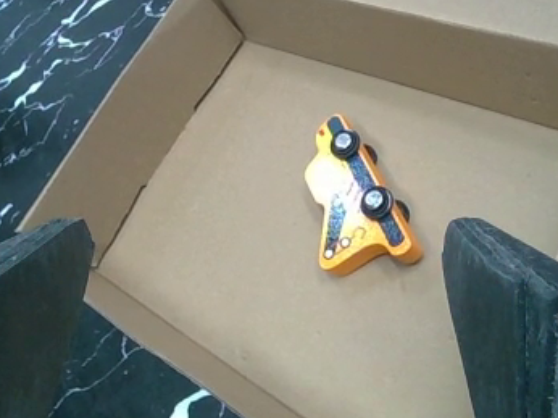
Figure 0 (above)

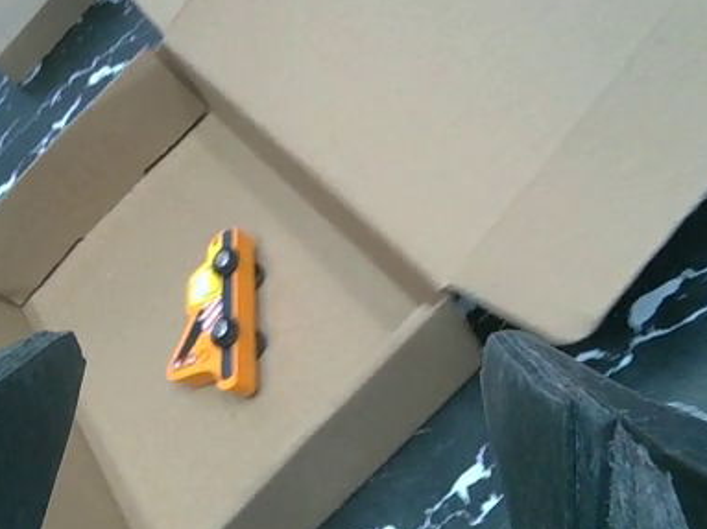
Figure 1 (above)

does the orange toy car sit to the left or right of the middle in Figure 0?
right
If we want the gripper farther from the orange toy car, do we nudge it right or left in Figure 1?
right
